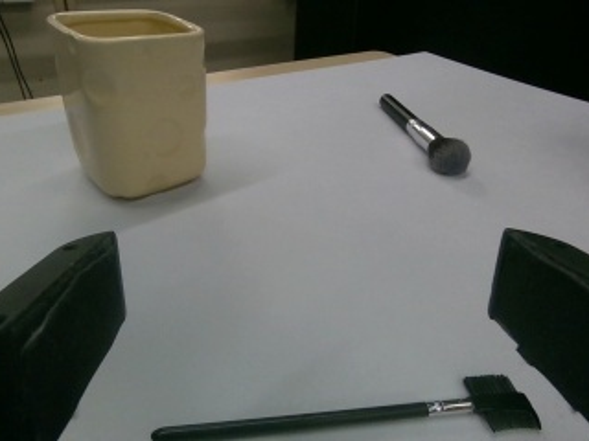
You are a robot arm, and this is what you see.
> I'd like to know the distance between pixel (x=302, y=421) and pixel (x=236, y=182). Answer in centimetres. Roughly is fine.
19cm
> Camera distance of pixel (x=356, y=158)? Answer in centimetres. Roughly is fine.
37cm
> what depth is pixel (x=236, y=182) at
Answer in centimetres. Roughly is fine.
31cm
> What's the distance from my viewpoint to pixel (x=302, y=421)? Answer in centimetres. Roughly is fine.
17cm
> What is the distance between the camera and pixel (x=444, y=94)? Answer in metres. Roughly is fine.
0.54m
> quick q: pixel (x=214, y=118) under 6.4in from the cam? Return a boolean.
False
